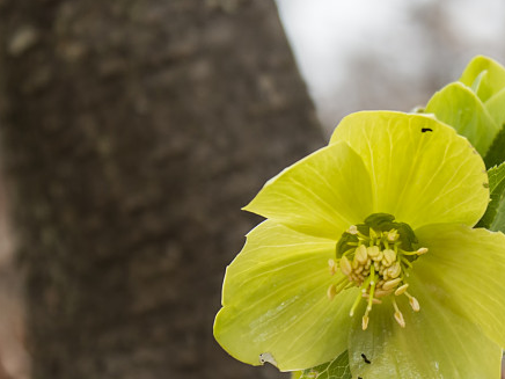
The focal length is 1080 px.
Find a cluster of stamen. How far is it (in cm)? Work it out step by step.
Location: (375, 263)
Edges: (366, 328), (383, 213)
Apparent size = sqrt((383 - 366)^2 + (328 - 213)^2) = 116 px
True size ≈ 1.9 cm
Distance from the camera = focal length * true size / apparent size = 1080 * 1.9 / 116 = 17.7 cm
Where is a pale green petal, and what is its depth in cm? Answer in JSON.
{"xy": [426, 372], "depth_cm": 17.9}
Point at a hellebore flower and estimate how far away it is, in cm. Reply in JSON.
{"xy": [383, 276], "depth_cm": 17.6}
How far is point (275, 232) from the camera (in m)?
0.176
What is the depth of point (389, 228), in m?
0.181
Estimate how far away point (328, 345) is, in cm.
18.3
